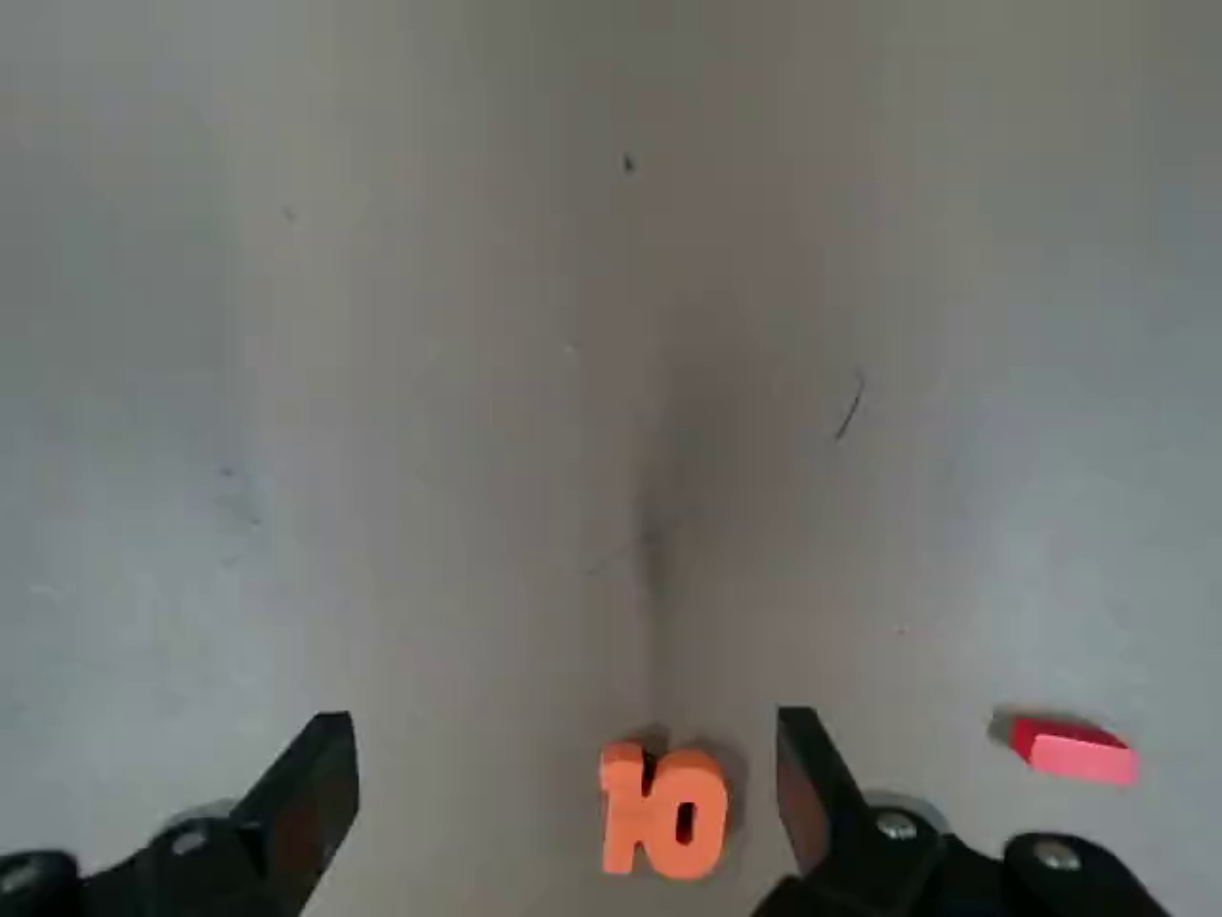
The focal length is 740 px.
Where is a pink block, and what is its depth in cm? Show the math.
Location: (1062, 749)
Edges: (1071, 776), (1078, 725)
Span in pixels = sqrt((1078 - 1071)**2 + (776 - 725)**2) = 51 px
Actual span ~ 1.5 cm
Distance from the camera = focal length * actual span / span in pixels = 740 * 1.5 / 51 = 21.8 cm
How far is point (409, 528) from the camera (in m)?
0.229
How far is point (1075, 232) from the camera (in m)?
0.215
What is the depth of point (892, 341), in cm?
22.1
